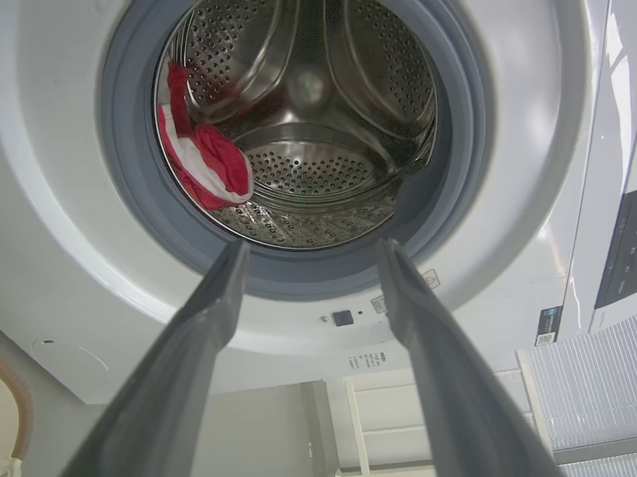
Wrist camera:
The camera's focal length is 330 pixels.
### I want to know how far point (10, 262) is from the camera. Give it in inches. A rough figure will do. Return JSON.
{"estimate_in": 14}

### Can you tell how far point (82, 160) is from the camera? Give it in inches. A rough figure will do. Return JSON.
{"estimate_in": 12}

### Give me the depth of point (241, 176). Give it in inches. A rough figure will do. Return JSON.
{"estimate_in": 19}

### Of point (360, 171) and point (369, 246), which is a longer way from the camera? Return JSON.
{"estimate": "point (360, 171)"}

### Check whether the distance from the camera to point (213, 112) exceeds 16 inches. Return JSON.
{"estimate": true}

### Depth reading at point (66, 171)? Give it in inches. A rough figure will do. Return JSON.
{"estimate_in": 12}

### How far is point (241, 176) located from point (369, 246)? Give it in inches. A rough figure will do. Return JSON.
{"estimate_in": 9}

